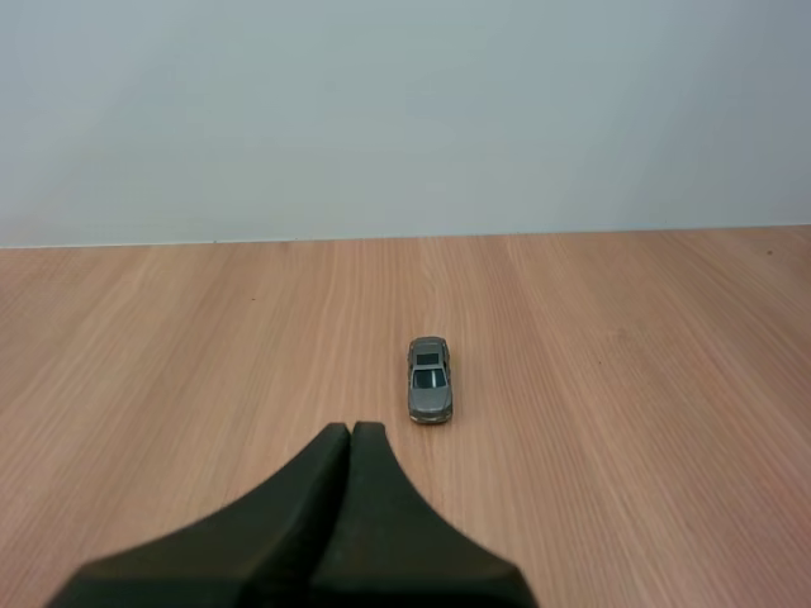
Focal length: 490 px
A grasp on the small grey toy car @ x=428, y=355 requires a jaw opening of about 25 mm.
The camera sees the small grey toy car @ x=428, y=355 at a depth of 303 mm.
